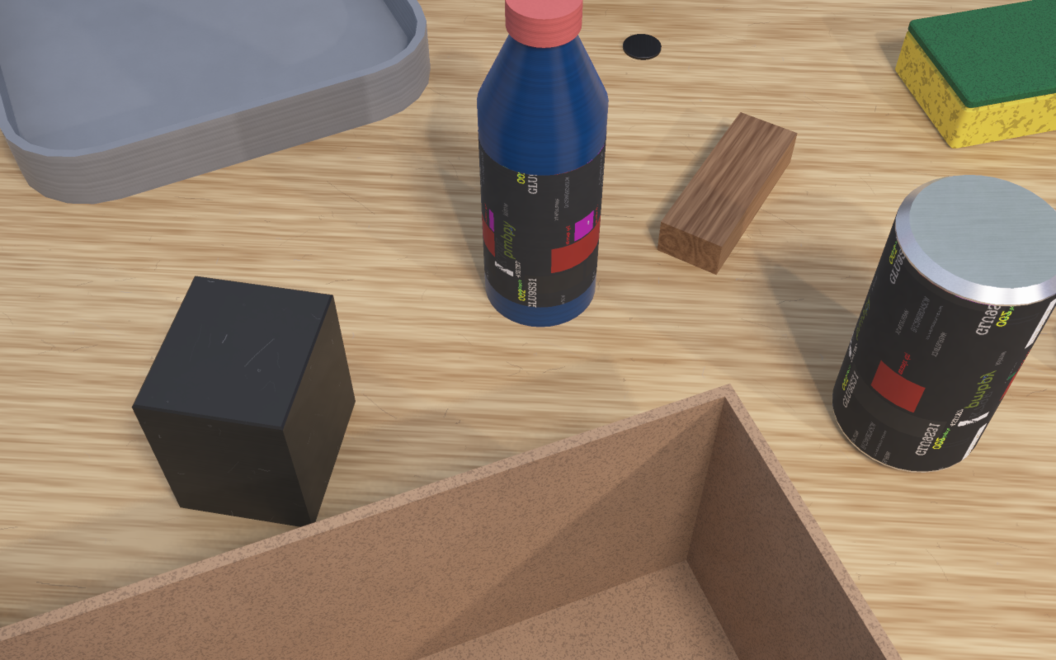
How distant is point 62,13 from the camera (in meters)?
0.696

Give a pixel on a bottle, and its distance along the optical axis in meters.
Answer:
(541, 166), 0.463 meters

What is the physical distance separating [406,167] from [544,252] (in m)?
0.144

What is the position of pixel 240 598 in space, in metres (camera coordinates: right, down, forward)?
(-0.090, 0.084, 0.353)

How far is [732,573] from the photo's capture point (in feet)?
1.370

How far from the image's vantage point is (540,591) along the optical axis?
0.434 meters

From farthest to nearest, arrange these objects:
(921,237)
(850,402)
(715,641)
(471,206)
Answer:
(471,206), (850,402), (715,641), (921,237)

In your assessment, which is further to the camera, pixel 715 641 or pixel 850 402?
pixel 850 402

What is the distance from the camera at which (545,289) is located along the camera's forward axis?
52.4cm

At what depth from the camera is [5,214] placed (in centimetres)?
59.3

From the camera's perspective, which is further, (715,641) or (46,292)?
(46,292)

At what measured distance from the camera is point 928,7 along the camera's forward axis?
705mm

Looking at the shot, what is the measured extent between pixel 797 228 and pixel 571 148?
178 millimetres

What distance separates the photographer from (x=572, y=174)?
0.471m

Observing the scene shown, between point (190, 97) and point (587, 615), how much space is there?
0.384 m

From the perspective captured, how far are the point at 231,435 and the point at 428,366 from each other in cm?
12.5

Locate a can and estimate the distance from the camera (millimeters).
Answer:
(947, 321), 415 millimeters

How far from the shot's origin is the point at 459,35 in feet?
2.255

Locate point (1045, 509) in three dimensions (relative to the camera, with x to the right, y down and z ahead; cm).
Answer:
(22.2, 7.7, 48.3)
